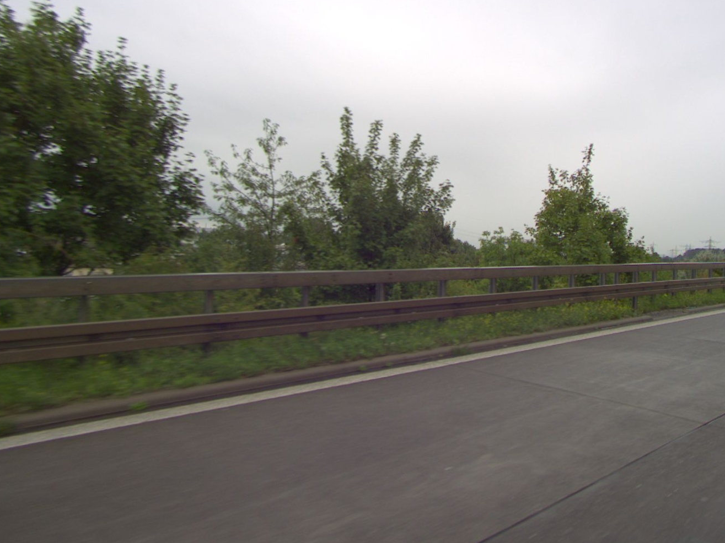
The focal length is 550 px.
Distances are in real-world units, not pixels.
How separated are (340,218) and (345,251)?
2.11m

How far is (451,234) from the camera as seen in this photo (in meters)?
60.4

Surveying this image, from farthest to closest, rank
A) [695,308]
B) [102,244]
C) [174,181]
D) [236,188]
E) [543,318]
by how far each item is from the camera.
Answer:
[236,188], [695,308], [174,181], [102,244], [543,318]

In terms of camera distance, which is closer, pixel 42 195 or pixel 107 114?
pixel 42 195

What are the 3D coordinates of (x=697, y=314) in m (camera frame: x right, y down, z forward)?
(7.77, 0.95, 12.47)

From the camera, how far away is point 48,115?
9.89m

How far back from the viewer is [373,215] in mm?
14365

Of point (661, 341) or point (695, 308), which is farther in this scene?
point (695, 308)

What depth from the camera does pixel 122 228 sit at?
10.8 m

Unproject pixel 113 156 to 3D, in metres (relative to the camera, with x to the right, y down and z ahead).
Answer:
(-4.62, -2.08, 10.29)

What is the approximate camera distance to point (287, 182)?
764 inches

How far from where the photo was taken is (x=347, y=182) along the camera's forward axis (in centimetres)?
1601

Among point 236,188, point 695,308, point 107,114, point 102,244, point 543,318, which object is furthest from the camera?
point 236,188

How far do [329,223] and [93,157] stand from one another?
27.1 feet

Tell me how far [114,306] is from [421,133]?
885 centimetres

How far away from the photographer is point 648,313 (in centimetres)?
1316

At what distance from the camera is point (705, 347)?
8203mm

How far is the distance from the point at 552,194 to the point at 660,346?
16221 mm

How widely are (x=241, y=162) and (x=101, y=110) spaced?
4694 mm

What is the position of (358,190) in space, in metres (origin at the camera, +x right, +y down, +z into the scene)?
(-0.10, -1.88, 13.17)

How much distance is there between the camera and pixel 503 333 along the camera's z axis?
892 centimetres

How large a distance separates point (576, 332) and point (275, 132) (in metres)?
11.5

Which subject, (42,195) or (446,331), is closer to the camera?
(446,331)
